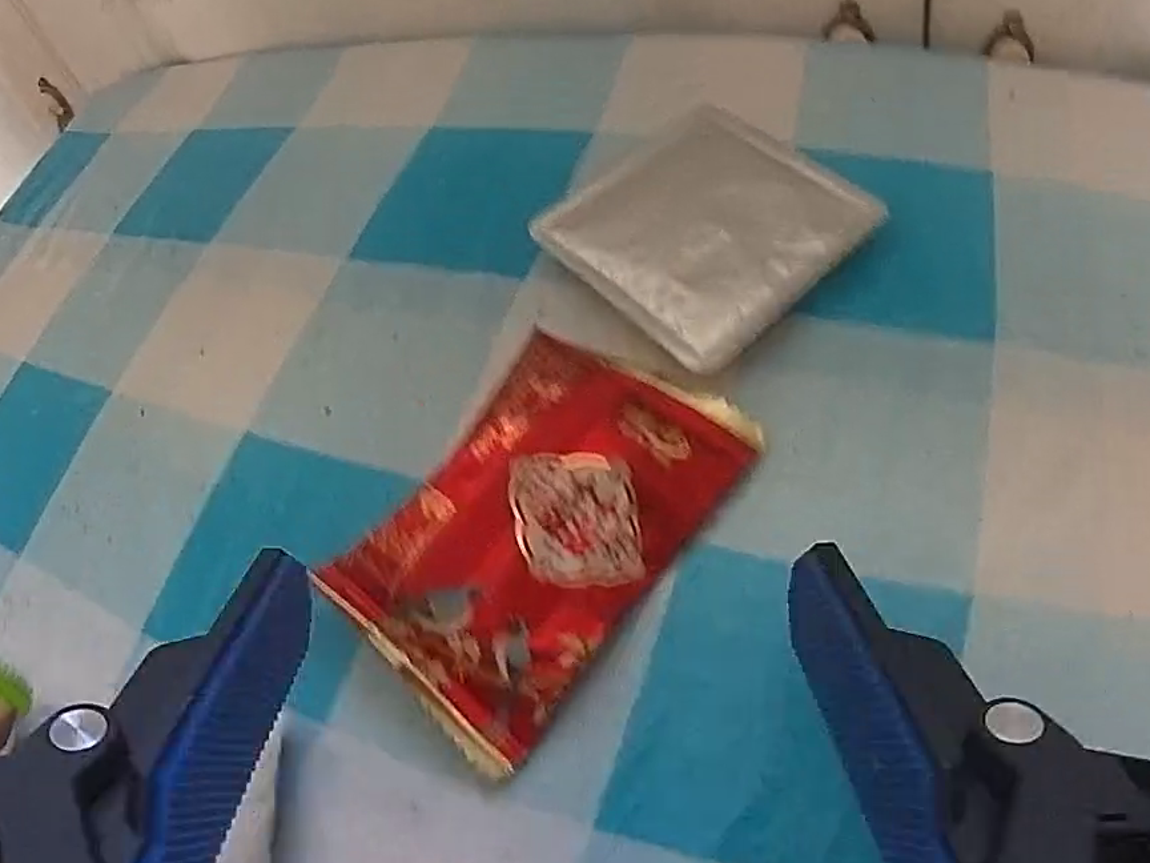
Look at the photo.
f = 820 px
Let me check the distance from the silver foil packet at column 712, row 236 to the red snack wrapper at column 553, row 549.
(A) 8 cm
(B) 14 cm
(C) 24 cm
(D) 42 cm
Answer: A
Which object, the red snack wrapper at column 553, row 549 or the silver foil packet at column 712, row 236, has more distance to the camera?
(A) the silver foil packet
(B) the red snack wrapper
Answer: A
Set the gripper width for the red snack wrapper at column 553, row 549: how wide is it?
(A) 3 cm
(B) 6 cm
(C) 4 cm
(D) 9 cm
Answer: C
